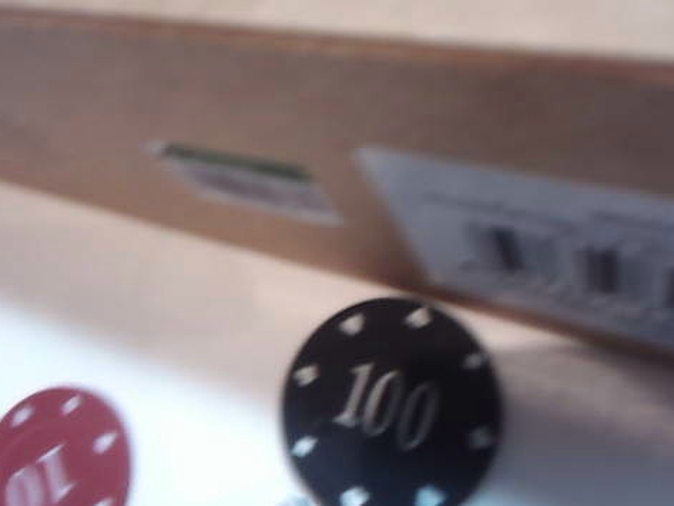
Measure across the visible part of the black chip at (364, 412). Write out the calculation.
Physical span ≈ 3.8 cm
Endpoints: (282, 412), (500, 412)
Apparent span = 500 - 282 = 218 px
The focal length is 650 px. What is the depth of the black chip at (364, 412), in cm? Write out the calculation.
Depth = focal length × physical span / apparent span = 650 × 3.8 / 218 = 11.3 cm
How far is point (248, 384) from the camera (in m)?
0.120
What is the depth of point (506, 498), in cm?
9.8
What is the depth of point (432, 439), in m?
0.104
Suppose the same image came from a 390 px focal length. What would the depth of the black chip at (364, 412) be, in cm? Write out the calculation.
Depth = focal length × physical span / apparent span = 390 × 3.8 / 218 = 6.8 cm
